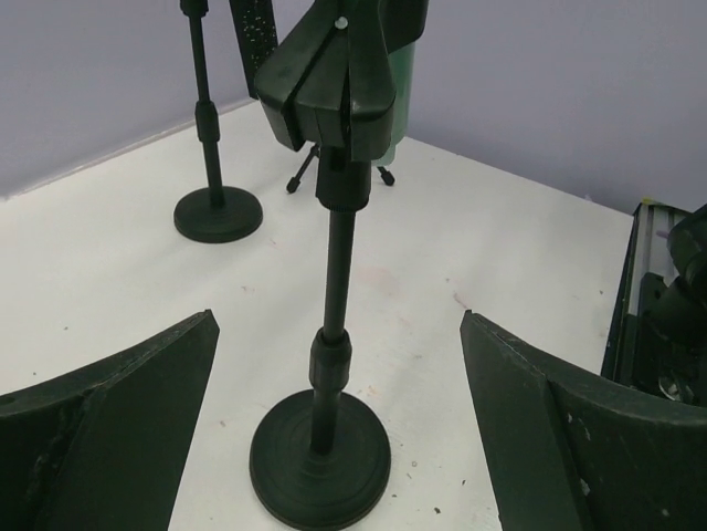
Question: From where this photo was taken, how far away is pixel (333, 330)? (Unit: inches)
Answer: 9.3

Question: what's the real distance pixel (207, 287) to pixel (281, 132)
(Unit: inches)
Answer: 14.4

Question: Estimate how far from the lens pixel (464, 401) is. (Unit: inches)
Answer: 15.4

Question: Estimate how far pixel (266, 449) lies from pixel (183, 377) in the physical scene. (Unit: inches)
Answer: 9.0

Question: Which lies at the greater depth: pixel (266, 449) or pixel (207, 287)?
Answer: pixel (207, 287)

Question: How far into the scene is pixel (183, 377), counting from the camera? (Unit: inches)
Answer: 4.8

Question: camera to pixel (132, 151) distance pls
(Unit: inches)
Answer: 26.2

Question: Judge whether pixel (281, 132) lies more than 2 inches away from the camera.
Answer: yes

